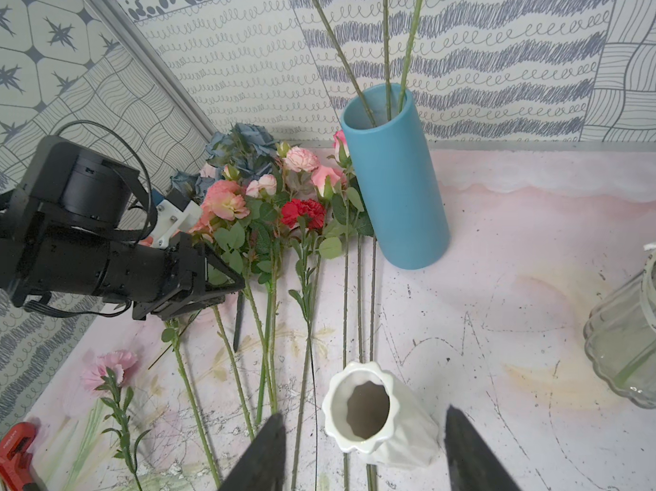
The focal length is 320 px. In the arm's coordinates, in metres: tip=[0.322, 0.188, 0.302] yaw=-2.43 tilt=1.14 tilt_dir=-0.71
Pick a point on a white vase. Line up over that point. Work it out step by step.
White vase: at (360, 412)
Going straight down, the gripper lands at: (450, 487)
Offset right in the picture ~ -0.043 m
Offset up in the picture ~ 0.034 m
Picture right, in the arm's axes = (cos(yaw), sin(yaw)) = (cos(-2.43), sin(-2.43)) = (-0.757, -0.653)
Picture up, in the arm's axes = (-sin(yaw), cos(yaw)) = (0.653, -0.757)
Move = offset right * picture right + offset up * picture up = -0.043 * (-0.757, -0.653) + 0.034 * (0.653, -0.757) = (0.055, 0.002) m
New position = tip + move = (0.322, 0.188) + (0.055, 0.002) = (0.377, 0.190) m
Length of the move = sqrt(0.055**2 + 0.002**2) = 0.055 m
Lined up to begin with (within 0.02 m)? 0.055 >= 0.02, so no
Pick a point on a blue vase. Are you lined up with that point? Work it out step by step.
Blue vase: at (388, 150)
Going straight down, the gripper lands at: (450, 487)
Offset right in the picture ~ -0.002 m
Offset up in the picture ~ 0.232 m
Picture right, in the arm's axes = (cos(yaw), sin(yaw)) = (cos(-2.43), sin(-2.43)) = (-0.757, -0.653)
Picture up, in the arm's axes = (-sin(yaw), cos(yaw)) = (0.653, -0.757)
Move = offset right * picture right + offset up * picture up = -0.002 * (-0.757, -0.653) + 0.232 * (0.653, -0.757) = (0.153, -0.174) m
New position = tip + move = (0.322, 0.188) + (0.153, -0.174) = (0.475, 0.014) m
Length of the move = sqrt(0.153**2 + (-0.174)**2) = 0.232 m
Lined up (within 0.02 m)? 0.232 >= 0.02, so no
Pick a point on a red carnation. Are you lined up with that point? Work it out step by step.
Red carnation: at (306, 208)
Going straight down, the gripper lands at: (450, 487)
Offset right in the picture ~ -0.160 m
Offset up in the picture ~ 0.328 m
Picture right, in the arm's axes = (cos(yaw), sin(yaw)) = (cos(-2.43), sin(-2.43)) = (-0.757, -0.653)
Picture up, in the arm's axes = (-sin(yaw), cos(yaw)) = (0.653, -0.757)
Move = offset right * picture right + offset up * picture up = -0.160 * (-0.757, -0.653) + 0.328 * (0.653, -0.757) = (0.335, -0.144) m
New position = tip + move = (0.322, 0.188) + (0.335, -0.144) = (0.657, 0.044) m
Length of the move = sqrt(0.335**2 + (-0.144)**2) = 0.365 m
Lined up (within 0.02 m)? 0.365 >= 0.02, so no
